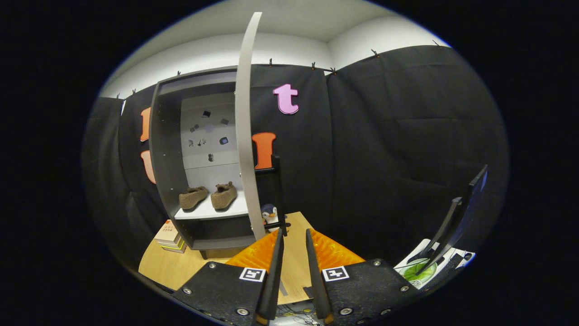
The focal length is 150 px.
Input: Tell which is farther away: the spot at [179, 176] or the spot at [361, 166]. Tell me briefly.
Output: The spot at [361, 166] lies farther out.
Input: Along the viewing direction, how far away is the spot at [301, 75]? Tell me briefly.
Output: I'd say 89 centimeters.
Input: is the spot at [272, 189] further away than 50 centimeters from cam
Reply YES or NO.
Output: YES.
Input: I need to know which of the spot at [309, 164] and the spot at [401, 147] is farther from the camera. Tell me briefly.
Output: Probably the spot at [309, 164].
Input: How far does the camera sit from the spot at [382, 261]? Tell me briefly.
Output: I'd say 6 centimeters.
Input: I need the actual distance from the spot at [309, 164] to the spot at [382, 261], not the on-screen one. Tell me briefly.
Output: 102 centimeters
